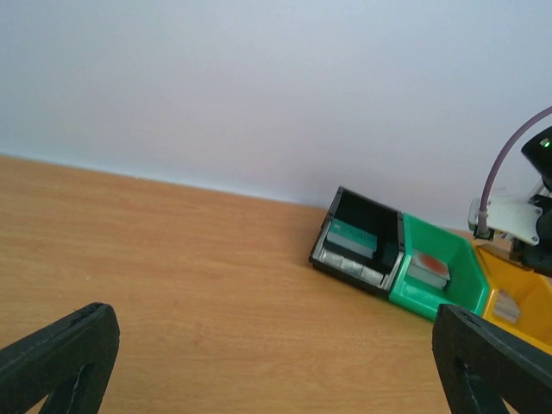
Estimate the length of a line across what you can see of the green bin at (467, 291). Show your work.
Actual size ≈ 12.4 cm
Edge pixels: (402, 263), (486, 278)
Apparent size = sqrt((486 - 402)^2 + (278 - 263)^2) = 85 px
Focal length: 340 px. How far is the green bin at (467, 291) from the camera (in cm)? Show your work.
Depth = focal length * actual size / apparent size = 340 * 12.4 / 85 = 49.6 cm
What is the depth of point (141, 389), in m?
0.29
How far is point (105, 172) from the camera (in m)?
0.57
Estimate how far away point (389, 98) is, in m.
0.63
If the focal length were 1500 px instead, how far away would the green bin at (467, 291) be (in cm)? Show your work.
Depth = focal length * actual size / apparent size = 1500 * 12.4 / 85 = 218.8 cm
